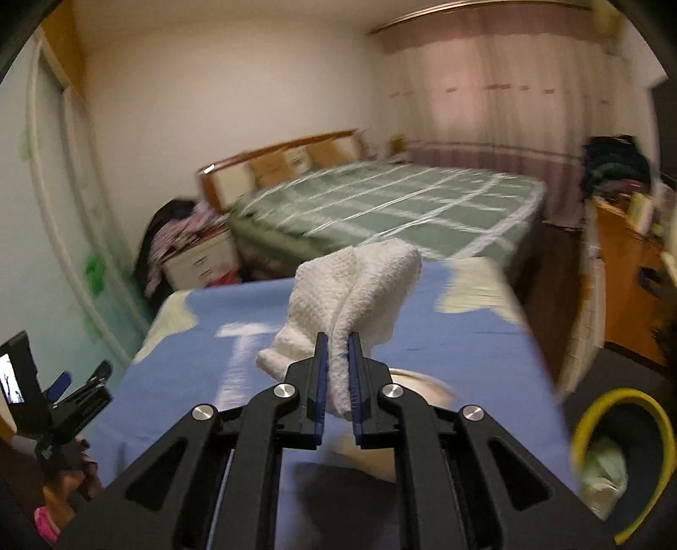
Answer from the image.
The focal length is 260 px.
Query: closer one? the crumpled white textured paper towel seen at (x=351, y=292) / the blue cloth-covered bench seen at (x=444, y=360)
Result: Going with the crumpled white textured paper towel.
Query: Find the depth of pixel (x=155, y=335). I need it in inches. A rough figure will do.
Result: Pixel (x=155, y=335) sits about 17in away.
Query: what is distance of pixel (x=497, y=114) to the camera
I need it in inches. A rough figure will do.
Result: The camera is 79in from pixel (x=497, y=114).
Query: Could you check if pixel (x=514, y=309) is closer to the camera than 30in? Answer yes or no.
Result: yes
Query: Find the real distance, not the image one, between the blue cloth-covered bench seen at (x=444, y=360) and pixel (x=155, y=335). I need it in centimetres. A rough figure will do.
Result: About 51cm apart.
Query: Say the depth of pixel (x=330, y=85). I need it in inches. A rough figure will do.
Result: Estimated at 99in.
